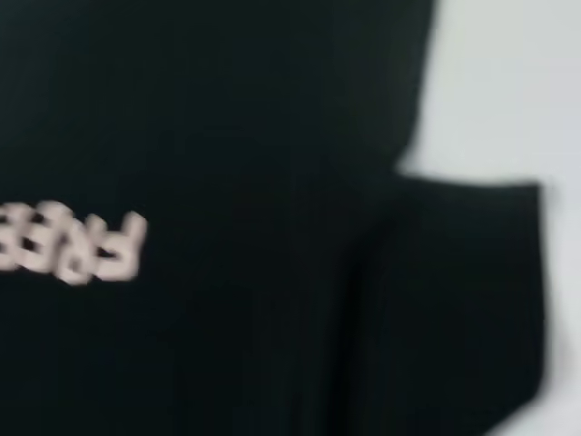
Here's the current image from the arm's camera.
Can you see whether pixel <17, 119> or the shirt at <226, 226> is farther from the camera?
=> pixel <17, 119>
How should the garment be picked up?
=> Pinch a fabric edge gently.
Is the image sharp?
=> No, the image is blurry and out of focus.
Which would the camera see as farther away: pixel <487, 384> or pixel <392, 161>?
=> pixel <392, 161>
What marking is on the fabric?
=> It has pale lettering that appears upside down and is partly cut off at the left edge.
